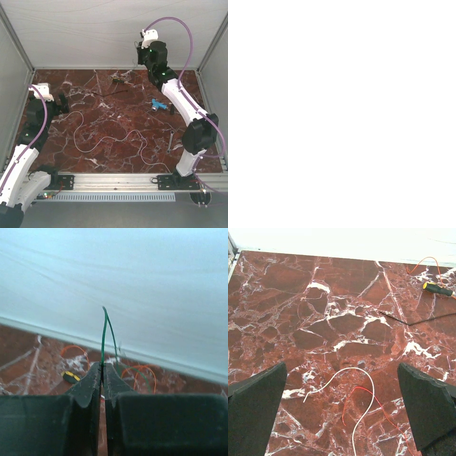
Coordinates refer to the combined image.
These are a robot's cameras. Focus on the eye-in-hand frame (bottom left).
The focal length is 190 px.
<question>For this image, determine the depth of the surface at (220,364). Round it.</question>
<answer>51 centimeters.</answer>
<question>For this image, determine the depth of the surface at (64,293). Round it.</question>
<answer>44 centimeters.</answer>
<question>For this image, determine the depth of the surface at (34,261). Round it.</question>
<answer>38 centimeters.</answer>
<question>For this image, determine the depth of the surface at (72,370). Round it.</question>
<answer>51 centimeters.</answer>
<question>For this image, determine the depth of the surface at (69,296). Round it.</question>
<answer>44 centimeters.</answer>
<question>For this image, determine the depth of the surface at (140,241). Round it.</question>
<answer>30 centimeters.</answer>
